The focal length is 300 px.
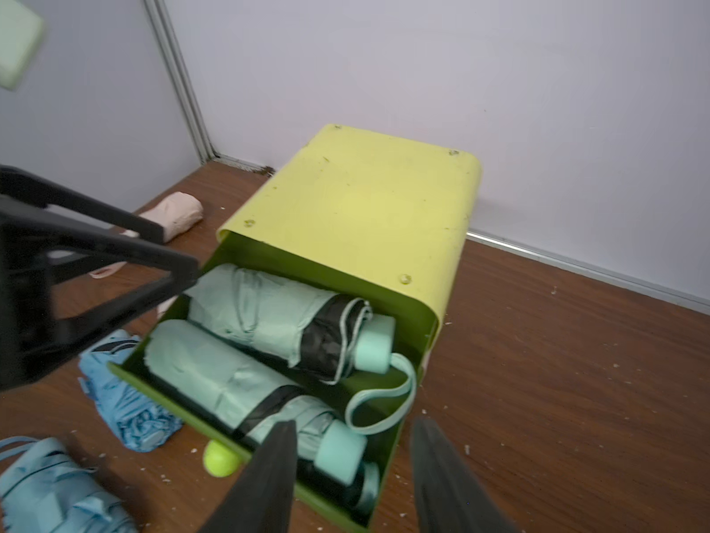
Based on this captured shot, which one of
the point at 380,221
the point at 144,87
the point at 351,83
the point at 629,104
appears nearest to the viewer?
the point at 380,221

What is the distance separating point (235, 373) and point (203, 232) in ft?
1.601

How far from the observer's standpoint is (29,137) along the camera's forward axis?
46.2 centimetres

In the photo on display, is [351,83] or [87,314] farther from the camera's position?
[351,83]

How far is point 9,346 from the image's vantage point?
0.354 feet

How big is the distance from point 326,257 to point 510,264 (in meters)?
0.449

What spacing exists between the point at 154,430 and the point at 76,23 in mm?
630

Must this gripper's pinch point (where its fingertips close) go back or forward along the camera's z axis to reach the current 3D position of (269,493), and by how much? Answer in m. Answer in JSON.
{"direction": "back", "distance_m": 0.033}

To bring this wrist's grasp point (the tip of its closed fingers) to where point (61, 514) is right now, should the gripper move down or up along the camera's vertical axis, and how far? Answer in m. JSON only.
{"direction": "down", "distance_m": 0.158}

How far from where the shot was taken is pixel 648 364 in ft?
1.467

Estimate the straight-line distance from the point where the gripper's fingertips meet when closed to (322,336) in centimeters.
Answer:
11.3

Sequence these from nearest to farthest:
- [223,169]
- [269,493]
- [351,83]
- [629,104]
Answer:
[269,493] < [629,104] < [351,83] < [223,169]

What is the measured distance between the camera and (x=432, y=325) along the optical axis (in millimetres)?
222

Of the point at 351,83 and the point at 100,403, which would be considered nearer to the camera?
the point at 100,403

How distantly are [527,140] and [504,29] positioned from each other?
14.6 cm

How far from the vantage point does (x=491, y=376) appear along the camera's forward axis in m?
0.418

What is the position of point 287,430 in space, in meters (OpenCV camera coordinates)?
(-0.019, 0.043, 0.083)

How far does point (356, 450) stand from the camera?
18.3 cm

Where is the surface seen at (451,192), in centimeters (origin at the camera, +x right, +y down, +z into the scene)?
(9.5, -6.9, 30.4)

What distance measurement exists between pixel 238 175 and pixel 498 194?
0.598 metres

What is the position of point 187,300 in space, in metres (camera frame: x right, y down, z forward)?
(-0.133, 0.026, 0.229)

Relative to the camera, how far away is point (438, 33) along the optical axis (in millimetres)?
426

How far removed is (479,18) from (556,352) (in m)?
0.441

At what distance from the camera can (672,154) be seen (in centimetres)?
41.0

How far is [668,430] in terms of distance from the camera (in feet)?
1.267

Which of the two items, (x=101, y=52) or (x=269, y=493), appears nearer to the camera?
(x=269, y=493)

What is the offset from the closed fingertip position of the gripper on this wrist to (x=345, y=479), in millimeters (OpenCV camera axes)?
(-1, 67, 81)
